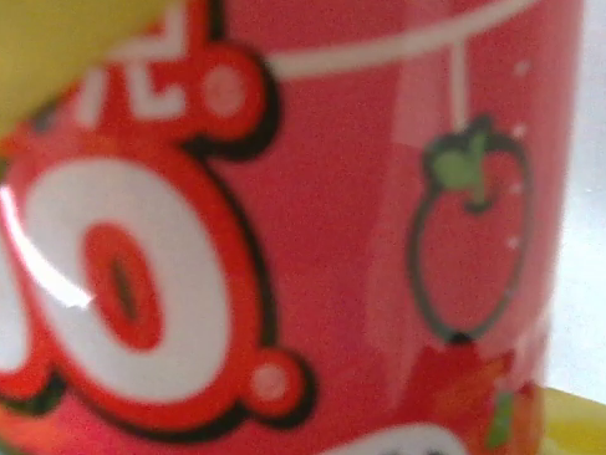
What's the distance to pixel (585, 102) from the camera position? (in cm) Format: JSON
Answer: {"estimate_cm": 20.9}
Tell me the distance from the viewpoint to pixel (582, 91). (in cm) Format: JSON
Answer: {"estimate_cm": 21.0}
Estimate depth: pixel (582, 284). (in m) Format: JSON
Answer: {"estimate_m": 0.211}
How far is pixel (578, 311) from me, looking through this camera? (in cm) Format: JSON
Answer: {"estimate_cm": 21.2}
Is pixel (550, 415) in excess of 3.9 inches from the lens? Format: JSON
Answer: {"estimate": false}
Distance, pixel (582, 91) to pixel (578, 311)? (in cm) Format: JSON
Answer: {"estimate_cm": 9.4}
